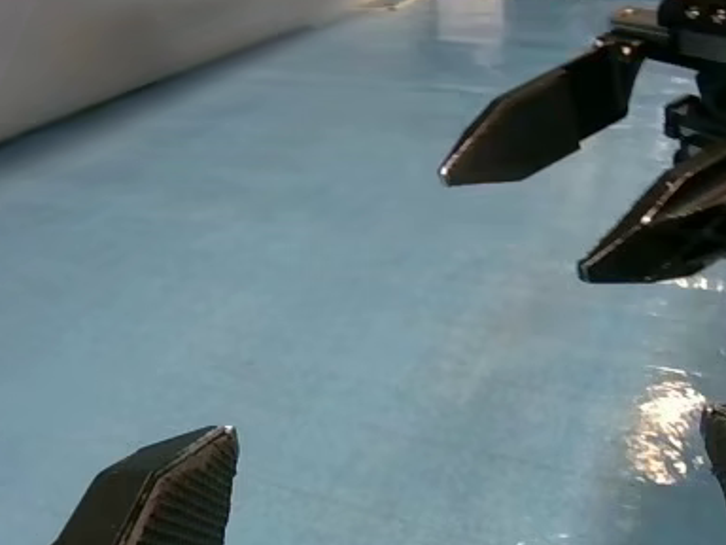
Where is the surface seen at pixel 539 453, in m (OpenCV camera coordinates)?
(0.059, 0.060, 0.238)

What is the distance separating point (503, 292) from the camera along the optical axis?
0.330 metres

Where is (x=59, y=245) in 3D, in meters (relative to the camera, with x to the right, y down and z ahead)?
(-0.166, -0.014, 0.422)

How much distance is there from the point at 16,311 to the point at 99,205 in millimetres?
122

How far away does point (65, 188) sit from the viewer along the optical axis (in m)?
0.501

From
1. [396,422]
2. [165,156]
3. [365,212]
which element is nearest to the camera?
[396,422]

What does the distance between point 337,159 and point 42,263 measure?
0.190 meters

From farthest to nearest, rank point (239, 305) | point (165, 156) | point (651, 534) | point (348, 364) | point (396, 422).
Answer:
point (165, 156) → point (239, 305) → point (348, 364) → point (396, 422) → point (651, 534)

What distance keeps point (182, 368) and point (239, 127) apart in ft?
1.006

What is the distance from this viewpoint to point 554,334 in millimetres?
297

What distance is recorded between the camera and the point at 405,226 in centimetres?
39.8

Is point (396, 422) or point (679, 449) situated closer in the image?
point (679, 449)

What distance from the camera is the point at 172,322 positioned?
33.5 cm

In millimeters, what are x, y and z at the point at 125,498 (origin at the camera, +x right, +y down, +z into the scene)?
(-25, 24, 77)

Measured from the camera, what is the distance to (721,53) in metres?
0.211

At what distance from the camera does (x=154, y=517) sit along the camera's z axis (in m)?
0.076

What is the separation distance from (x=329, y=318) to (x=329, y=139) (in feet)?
0.771

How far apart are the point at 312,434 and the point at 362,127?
329 millimetres

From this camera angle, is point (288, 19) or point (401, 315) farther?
point (288, 19)

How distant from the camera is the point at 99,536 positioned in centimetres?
7.2

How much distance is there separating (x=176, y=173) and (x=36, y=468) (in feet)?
0.904

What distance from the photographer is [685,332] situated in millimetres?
288
